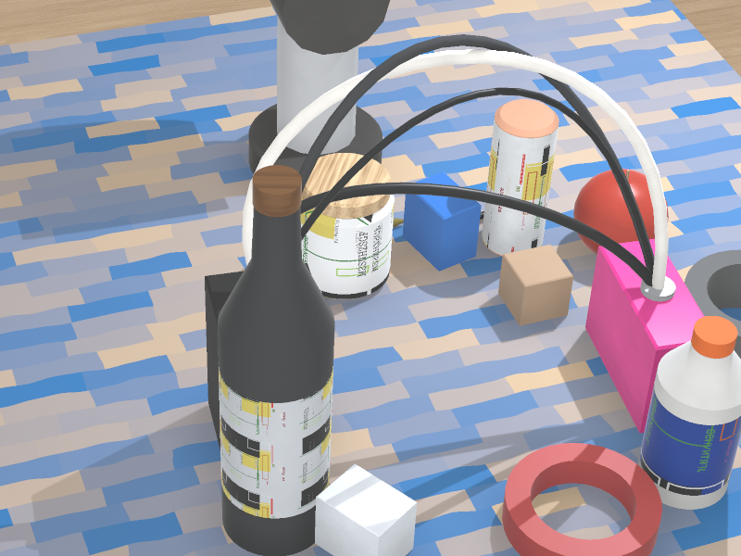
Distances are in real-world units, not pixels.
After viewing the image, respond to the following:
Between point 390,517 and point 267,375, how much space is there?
0.493 feet

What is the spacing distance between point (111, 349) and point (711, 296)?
1.613ft

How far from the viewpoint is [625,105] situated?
163.4cm

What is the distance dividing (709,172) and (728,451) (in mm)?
420

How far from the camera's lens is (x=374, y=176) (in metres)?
1.359

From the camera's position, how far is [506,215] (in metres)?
1.413

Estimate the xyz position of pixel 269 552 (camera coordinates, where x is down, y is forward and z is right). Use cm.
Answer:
(19.2, 117.7, -7.1)

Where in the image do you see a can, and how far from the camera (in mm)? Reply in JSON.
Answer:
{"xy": [520, 173], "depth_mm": 1383}

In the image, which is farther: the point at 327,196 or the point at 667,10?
the point at 667,10

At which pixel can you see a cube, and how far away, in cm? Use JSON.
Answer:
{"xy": [535, 284], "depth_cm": 135.3}

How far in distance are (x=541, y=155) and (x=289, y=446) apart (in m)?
0.389

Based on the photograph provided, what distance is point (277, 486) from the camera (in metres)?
1.134

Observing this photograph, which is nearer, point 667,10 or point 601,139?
point 601,139

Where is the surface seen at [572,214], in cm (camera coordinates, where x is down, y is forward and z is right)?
(-5.6, 149.7, 18.0)

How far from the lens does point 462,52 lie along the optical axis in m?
1.144

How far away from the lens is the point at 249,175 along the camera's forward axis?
4.993 feet

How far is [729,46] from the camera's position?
2.912m

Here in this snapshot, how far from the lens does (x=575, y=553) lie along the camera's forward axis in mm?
1162

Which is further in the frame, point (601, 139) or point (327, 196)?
point (601, 139)
